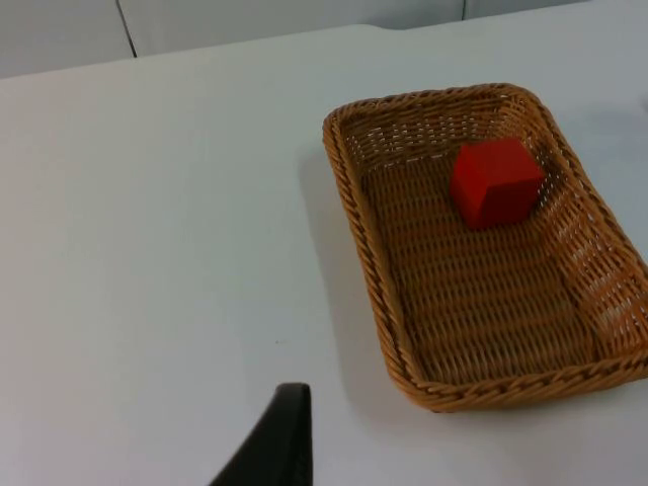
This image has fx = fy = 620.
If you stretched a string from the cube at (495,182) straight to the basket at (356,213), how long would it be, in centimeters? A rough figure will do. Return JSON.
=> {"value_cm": 11}
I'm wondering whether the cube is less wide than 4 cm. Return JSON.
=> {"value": false}
